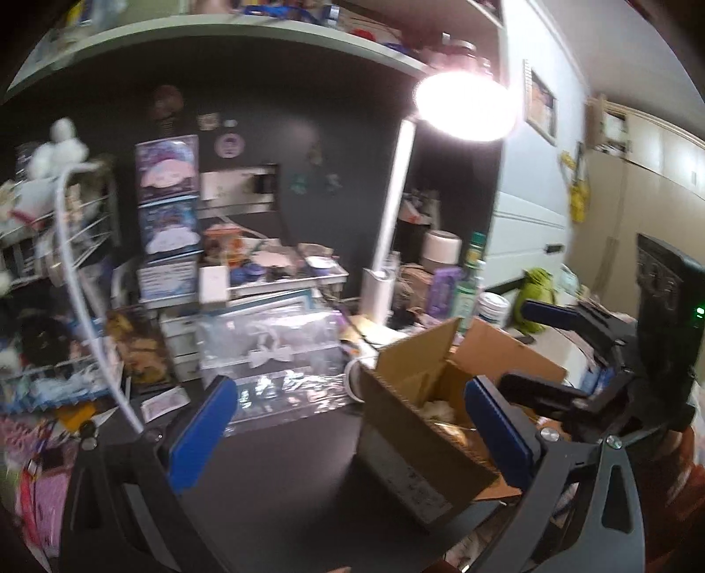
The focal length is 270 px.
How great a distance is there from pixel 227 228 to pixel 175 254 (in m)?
0.100

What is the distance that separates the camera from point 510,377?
12.6cm

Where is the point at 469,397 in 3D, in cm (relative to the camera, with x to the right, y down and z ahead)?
(5.0, 4.2, 10.1)

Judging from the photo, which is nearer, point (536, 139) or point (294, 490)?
point (294, 490)

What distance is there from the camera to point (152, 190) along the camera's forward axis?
267 mm

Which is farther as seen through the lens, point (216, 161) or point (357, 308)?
point (357, 308)

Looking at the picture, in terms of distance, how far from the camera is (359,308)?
58.7 centimetres

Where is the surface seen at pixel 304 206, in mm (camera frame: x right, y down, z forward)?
(-101, -195, 550)

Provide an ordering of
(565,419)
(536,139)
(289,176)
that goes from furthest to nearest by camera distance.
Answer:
(536,139) > (289,176) > (565,419)

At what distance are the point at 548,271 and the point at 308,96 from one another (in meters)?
1.553

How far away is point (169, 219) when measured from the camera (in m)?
0.303

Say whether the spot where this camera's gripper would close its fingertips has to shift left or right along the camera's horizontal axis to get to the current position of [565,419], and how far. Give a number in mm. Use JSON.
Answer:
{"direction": "right", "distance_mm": 110}

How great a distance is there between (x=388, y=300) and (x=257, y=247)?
285 mm

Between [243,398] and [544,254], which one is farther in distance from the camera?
[544,254]

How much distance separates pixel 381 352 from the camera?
0.775 ft

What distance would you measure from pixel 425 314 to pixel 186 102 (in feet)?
2.249

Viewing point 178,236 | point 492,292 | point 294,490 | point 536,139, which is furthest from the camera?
point 536,139

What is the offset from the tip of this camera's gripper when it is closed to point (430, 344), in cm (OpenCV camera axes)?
(8.8, 1.7, 15.6)

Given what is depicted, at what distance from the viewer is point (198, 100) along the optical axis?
1.098 feet

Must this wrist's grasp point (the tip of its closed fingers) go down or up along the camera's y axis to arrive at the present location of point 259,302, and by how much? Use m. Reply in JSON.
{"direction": "up", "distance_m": 0.028}

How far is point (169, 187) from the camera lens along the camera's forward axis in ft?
0.928

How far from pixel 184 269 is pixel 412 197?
1.812 feet

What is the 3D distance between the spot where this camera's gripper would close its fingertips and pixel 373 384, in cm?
9.3

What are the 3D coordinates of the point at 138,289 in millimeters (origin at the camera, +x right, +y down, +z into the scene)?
(-325, -12, 318)

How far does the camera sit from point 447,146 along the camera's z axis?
0.589m

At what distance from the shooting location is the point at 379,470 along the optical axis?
26.4 centimetres

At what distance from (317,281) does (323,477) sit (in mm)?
291
